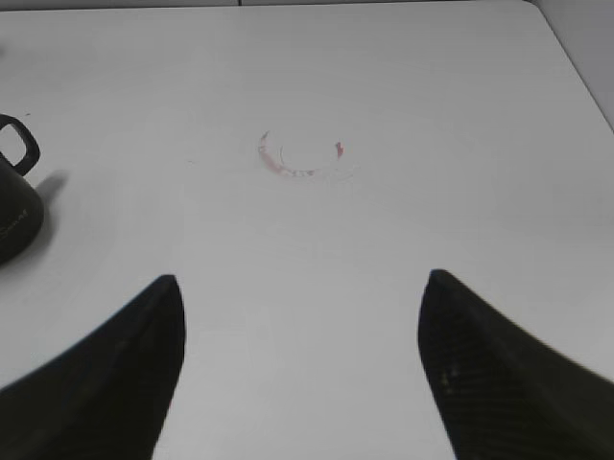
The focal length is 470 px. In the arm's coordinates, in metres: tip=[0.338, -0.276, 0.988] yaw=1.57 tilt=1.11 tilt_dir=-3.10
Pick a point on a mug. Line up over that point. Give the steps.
Mug: pixel (22, 210)
Going straight down, the gripper lands: below the image
Offset right in the image ≈ -0.230 m
Offset up in the image ≈ 0.185 m
Image right, in the arm's axes = (cos(yaw), sin(yaw)) = (cos(1.57), sin(1.57)) = (0.001, 1.000)
Image up, in the arm's axes = (-sin(yaw), cos(yaw)) = (-1.000, 0.001)
Move = offset right · image right + offset up · image up = -0.230 · (0.001, 1.000) + 0.185 · (-1.000, 0.001) = (-0.185, -0.230) m
Target = tip + move = (0.338, -0.276) + (-0.185, -0.230) = (0.153, -0.506) m
Distance to move = √((-0.185)² + (-0.230)²) = 0.295 m
Lined up before moving (within 0.02 m)? 0.295 ≥ 0.02, so no
